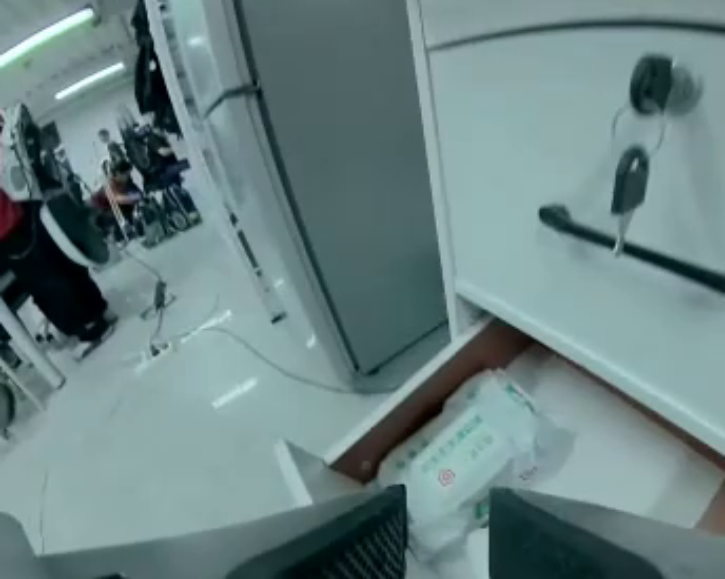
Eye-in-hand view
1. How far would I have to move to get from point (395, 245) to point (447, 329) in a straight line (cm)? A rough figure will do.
~37 cm
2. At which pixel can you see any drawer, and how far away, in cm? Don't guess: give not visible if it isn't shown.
(388, 415), 31 cm
